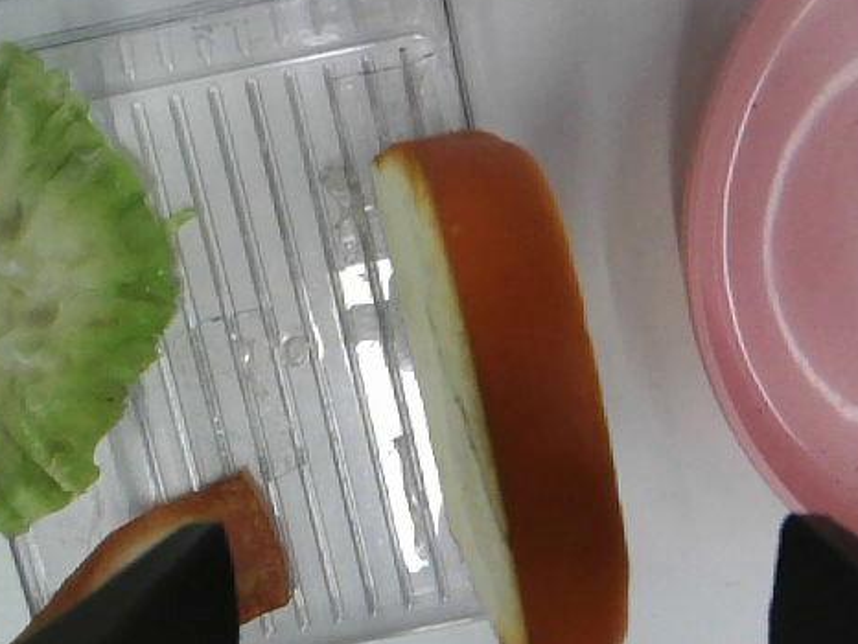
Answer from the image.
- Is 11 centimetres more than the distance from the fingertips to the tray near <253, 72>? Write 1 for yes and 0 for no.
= 0
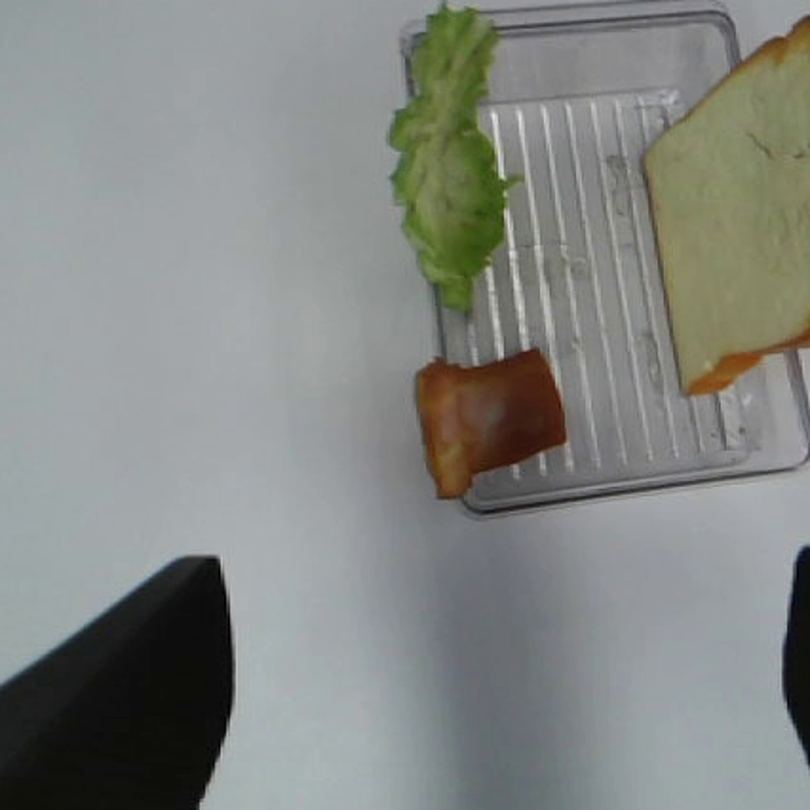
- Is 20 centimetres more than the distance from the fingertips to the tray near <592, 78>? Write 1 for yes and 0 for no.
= 0
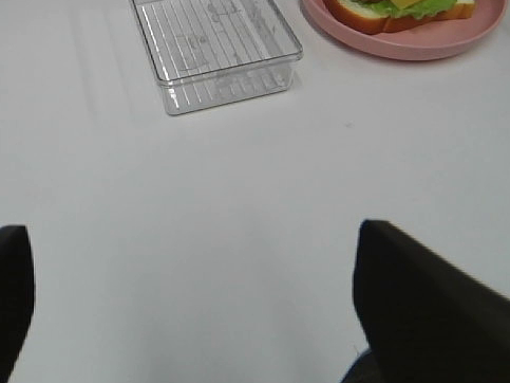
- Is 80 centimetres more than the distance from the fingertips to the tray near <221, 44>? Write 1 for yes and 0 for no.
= 1
